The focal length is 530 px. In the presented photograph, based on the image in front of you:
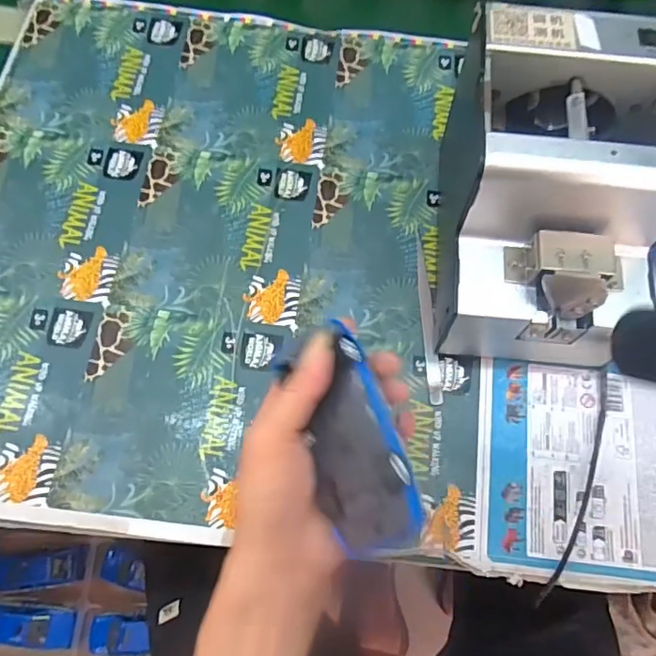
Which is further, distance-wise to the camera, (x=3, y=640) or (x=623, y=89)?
(x=3, y=640)

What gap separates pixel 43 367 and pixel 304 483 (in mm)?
221

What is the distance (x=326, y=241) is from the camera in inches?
16.72

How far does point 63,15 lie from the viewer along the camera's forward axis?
0.504 metres

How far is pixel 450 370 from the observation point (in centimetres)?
38.4

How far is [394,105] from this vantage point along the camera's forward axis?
47.0cm

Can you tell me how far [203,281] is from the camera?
0.414 meters

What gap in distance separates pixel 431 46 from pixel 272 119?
0.545 ft

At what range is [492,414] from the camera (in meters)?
0.373

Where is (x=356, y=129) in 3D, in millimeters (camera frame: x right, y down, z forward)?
(26, -170, 461)

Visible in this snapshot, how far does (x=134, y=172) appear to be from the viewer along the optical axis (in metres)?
0.449

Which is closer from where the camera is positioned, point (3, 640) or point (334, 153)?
point (334, 153)

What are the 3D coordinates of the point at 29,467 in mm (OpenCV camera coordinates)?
(-197, 93, 368)

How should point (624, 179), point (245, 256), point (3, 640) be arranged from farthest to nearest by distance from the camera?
1. point (3, 640)
2. point (245, 256)
3. point (624, 179)

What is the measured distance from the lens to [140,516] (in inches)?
13.95

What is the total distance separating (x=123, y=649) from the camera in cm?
72.7

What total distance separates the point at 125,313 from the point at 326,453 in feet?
0.653

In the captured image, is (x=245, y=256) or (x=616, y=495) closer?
(x=616, y=495)

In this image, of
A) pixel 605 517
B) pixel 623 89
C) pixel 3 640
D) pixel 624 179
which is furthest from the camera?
pixel 3 640

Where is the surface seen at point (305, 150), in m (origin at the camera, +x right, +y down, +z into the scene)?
(-0.017, -0.149, 0.454)

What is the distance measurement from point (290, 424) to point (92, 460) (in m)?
0.164

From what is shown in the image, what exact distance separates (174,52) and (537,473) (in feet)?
1.529

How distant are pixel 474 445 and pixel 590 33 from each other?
0.265 meters
